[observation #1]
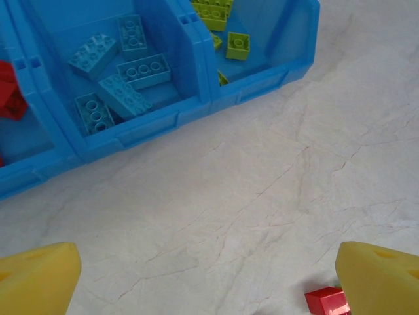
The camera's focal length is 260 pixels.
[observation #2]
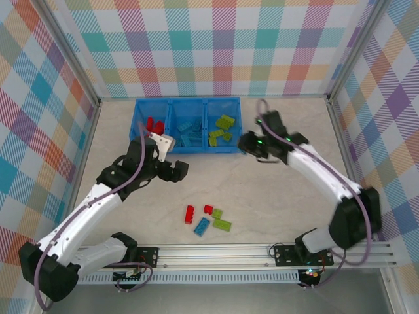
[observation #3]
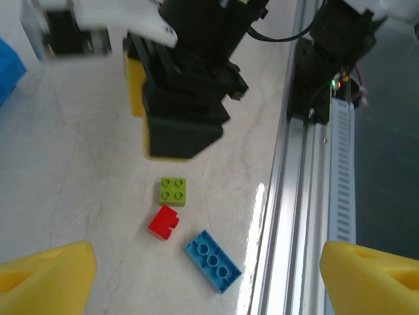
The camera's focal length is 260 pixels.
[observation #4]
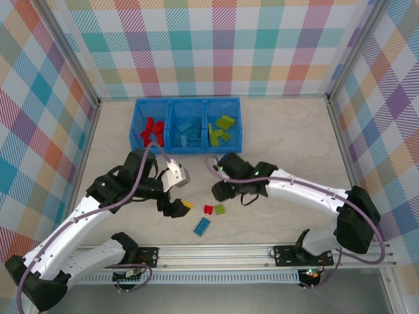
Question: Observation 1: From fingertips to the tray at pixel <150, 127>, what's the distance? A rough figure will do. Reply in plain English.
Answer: The tray at pixel <150, 127> is 8 inches away.

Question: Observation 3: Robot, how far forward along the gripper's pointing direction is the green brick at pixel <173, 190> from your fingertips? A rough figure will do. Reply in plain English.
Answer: About 8 inches along the axis.

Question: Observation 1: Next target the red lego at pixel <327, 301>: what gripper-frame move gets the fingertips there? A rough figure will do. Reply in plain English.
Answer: Move 5 inches right, 6 inches down and 4 inches forward.

